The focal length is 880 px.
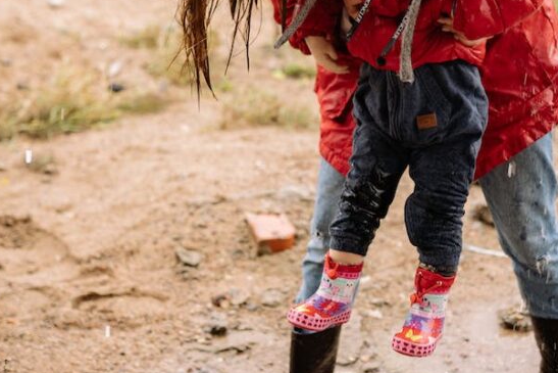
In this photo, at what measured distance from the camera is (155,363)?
123 inches

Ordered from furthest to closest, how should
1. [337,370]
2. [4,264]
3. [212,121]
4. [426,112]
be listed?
[212,121], [4,264], [337,370], [426,112]

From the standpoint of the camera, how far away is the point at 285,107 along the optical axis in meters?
4.89

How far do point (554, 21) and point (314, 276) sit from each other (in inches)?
36.6

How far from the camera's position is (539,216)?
230cm

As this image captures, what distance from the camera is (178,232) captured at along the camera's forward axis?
381 cm

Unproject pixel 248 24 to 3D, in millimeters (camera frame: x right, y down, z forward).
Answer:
(-74, -392, 2136)

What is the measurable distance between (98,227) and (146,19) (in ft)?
9.73

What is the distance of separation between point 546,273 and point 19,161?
2.99 m

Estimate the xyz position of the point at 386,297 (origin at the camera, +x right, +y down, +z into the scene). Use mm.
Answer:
(420, 436, 3451)

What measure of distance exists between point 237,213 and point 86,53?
2.37 meters

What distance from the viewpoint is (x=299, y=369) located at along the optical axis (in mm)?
2593

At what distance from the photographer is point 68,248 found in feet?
12.2

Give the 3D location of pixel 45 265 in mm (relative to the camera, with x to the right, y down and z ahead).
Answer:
(-951, 320, 3644)

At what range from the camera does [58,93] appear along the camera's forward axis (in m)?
4.92

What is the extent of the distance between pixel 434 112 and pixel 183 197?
2.17 m

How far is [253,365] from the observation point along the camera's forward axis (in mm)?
3106

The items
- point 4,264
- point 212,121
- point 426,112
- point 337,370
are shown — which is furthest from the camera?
point 212,121

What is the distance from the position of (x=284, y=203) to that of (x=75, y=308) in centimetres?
106

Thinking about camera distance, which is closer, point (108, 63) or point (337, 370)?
point (337, 370)

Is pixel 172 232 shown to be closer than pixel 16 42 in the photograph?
Yes

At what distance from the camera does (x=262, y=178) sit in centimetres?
418

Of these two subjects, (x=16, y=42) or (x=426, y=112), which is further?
(x=16, y=42)
